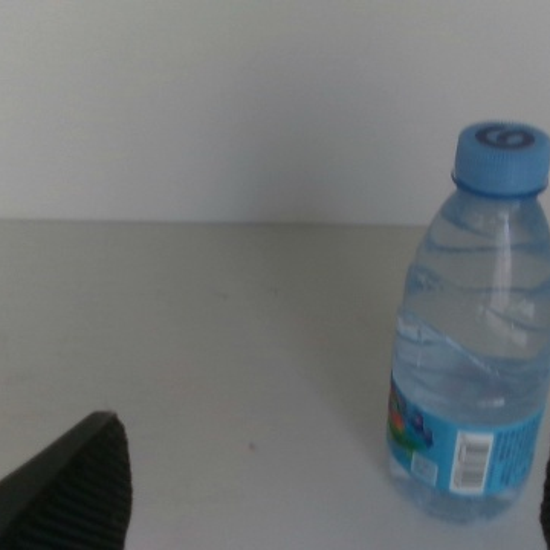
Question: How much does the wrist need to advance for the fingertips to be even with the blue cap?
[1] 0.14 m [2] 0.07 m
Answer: [1]

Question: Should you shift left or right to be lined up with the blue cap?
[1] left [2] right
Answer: [2]

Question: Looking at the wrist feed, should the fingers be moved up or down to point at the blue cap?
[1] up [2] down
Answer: [1]

